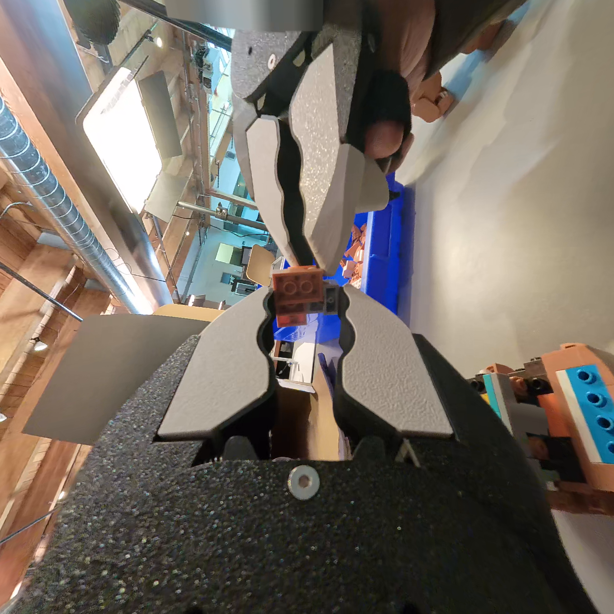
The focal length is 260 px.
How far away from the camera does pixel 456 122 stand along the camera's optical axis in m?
0.268

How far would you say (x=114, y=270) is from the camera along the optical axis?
331.5 cm

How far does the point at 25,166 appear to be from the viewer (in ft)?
5.965

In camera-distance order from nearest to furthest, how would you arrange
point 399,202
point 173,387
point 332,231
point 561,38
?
point 173,387, point 332,231, point 561,38, point 399,202

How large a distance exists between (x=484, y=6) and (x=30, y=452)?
201.48 inches

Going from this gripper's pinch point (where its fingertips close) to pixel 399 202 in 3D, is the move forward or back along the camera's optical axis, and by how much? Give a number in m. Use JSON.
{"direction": "forward", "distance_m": 0.185}

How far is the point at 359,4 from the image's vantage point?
9.5 cm

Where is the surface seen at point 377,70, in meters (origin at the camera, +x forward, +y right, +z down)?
(0.115, 0.032, -0.105)

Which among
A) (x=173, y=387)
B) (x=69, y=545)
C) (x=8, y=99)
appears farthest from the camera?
(x=8, y=99)

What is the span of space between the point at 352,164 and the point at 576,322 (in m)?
0.142

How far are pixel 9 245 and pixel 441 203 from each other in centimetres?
414.3

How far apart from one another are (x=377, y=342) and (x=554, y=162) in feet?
0.611

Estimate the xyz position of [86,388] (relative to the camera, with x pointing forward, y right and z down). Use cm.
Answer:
(58.1, -49.7, 18.3)

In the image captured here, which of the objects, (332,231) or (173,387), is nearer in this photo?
(173,387)

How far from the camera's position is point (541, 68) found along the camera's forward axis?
0.189 meters

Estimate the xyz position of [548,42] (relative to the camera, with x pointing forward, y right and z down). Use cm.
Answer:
(18.9, 17.7, -19.4)

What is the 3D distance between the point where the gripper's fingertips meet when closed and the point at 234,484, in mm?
105

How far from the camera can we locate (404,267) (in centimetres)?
29.9

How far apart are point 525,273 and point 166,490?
0.211 metres

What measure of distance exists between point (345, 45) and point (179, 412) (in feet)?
0.463

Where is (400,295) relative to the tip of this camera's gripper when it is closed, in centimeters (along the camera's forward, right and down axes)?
(14.8, 10.7, -0.4)

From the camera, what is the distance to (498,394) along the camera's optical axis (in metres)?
0.110

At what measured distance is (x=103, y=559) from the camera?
4.1 centimetres

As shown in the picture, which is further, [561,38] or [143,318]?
[143,318]

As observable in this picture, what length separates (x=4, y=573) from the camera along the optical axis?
11.553 ft

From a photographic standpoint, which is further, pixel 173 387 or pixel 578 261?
pixel 578 261

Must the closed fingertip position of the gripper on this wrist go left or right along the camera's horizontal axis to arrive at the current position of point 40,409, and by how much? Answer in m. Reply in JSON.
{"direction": "left", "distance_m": 0.599}
